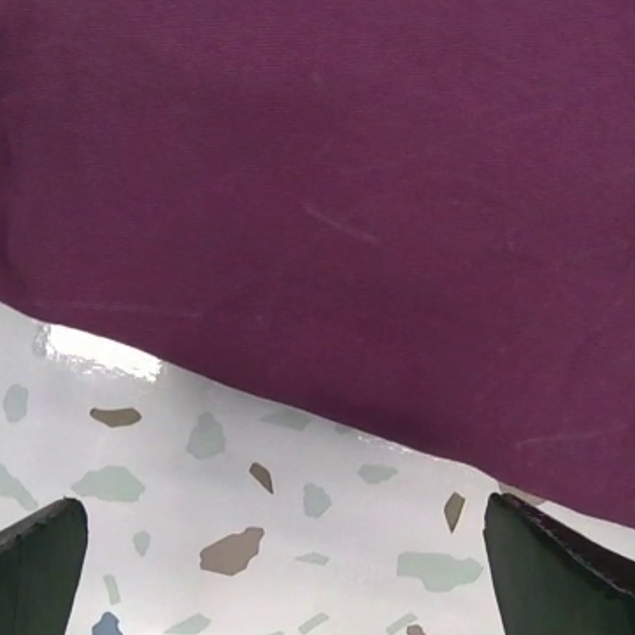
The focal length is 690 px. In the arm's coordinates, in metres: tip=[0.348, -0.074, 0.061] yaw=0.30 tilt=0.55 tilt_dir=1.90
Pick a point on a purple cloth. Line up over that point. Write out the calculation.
Purple cloth: pixel (532, 225)
Going straight down, the gripper lands at: (296, 428)
Gap right in the image: about 0.060 m
Gap up in the image: about 0.057 m
Image right, in the arm's axes = (cos(yaw), sin(yaw)) = (cos(0.30), sin(0.30)) = (0.955, 0.296)
Image up, in the arm's axes = (-sin(yaw), cos(yaw)) = (-0.296, 0.955)
Move = gap right * image right + gap up * image up = 0.060 * (0.955, 0.296) + 0.057 * (-0.296, 0.955) = (0.040, 0.072) m
Target = tip + move = (0.348, -0.074) + (0.040, 0.072) = (0.388, -0.002) m
Distance to move = sqrt(0.040^2 + 0.072^2) = 0.082 m
Lined up already (within 0.02 m)? 0.082 >= 0.02, so no
